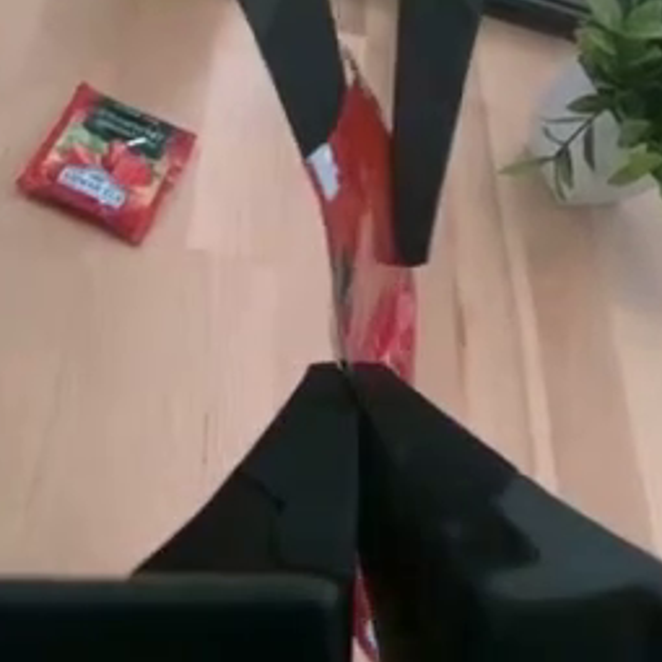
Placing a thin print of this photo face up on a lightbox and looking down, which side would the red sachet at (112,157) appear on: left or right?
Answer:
left
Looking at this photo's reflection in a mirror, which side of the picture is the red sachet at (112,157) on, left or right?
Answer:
right
